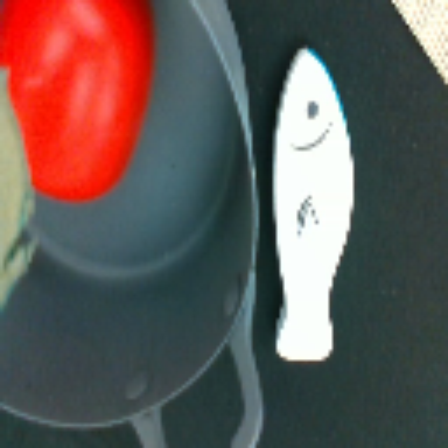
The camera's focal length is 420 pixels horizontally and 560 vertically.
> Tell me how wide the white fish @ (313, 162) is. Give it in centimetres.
3.0 centimeters
